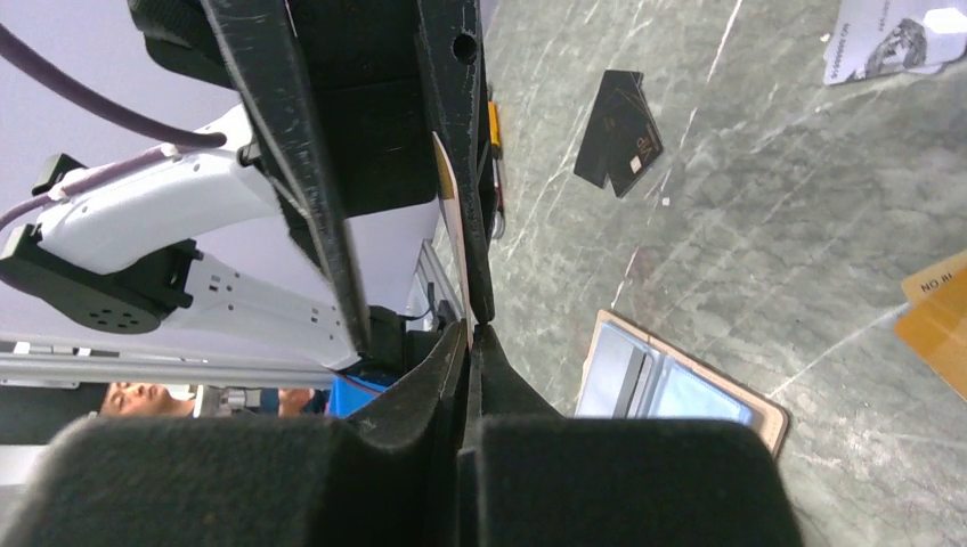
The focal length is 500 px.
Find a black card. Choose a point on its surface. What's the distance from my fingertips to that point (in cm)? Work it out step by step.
Where the fingertips would meet: at (473, 333), depth ~ 14.9 cm
Black card: at (619, 130), depth ~ 38.7 cm
Ahead = object depth - fingertip depth = 38.7 - 14.9 = 23.8 cm
Right of the fingertips ~ 10.5 cm
Down from the fingertips ~ -12.9 cm
Total distance = sqrt(ahead**2 + right**2 + down**2) = sqrt(23.8**2 + 10.5**2 + (-12.9)**2) = 29.0 cm
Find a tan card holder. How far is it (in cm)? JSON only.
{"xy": [768, 414], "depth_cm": 23.9}
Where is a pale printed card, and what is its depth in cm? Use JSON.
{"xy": [894, 34], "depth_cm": 20.9}
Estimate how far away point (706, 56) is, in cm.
31.2
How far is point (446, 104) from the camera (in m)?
0.14
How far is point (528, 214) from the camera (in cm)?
52.0
